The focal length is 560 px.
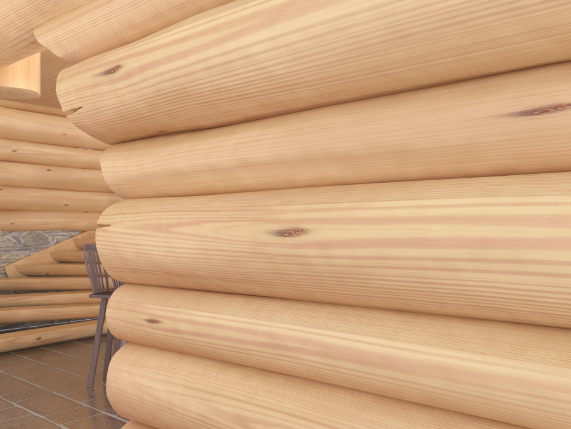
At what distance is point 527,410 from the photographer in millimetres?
1537

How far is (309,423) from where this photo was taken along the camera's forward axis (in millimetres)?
1997

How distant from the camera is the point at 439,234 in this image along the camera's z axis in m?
1.67

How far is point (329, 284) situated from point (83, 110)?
1.81 metres

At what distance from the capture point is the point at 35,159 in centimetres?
835

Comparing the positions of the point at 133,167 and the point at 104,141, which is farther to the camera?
the point at 104,141

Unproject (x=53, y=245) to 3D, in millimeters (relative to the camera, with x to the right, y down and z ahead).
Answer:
(-3548, 481, 8596)

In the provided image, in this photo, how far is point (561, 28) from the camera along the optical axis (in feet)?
5.01

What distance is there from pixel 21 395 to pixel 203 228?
11.7 ft

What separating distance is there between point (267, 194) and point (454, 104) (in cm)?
83

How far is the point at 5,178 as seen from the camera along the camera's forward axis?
7.98 meters

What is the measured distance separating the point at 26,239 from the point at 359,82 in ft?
24.8

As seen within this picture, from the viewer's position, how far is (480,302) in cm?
164

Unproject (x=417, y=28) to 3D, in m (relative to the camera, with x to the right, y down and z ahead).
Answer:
(0.41, -0.57, 1.74)

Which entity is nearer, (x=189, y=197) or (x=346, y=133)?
(x=346, y=133)

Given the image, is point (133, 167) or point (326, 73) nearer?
point (326, 73)

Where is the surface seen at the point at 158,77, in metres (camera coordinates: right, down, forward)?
(-0.58, -0.62, 2.56)

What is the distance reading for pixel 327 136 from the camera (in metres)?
2.10

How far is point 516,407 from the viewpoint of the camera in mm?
1554

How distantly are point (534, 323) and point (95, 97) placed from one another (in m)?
2.35

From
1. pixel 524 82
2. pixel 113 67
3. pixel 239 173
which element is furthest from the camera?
pixel 113 67

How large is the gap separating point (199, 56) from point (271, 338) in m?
1.20

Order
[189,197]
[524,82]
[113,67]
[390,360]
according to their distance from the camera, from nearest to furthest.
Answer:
[524,82] → [390,360] → [189,197] → [113,67]
